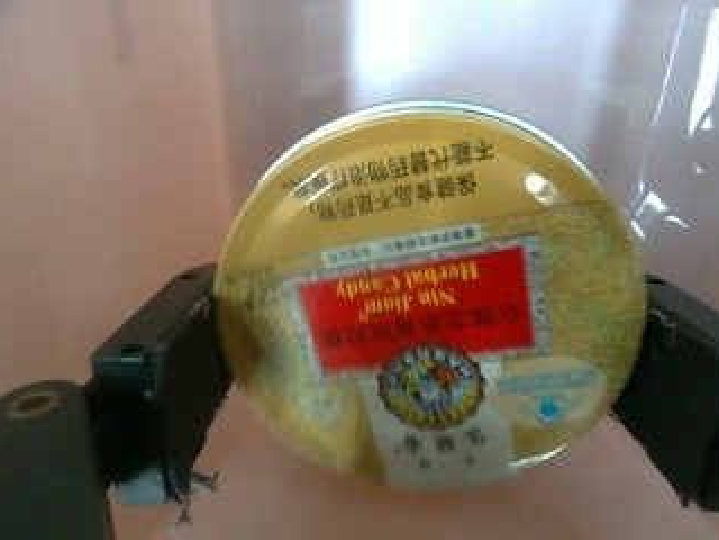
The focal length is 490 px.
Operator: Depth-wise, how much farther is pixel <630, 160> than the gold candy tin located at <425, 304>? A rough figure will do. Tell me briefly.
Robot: Something like 4 cm.
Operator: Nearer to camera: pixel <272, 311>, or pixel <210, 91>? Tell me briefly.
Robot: It looks like pixel <272, 311> is nearer.
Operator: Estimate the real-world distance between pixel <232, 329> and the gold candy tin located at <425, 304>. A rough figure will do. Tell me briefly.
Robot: Close to 3 cm.
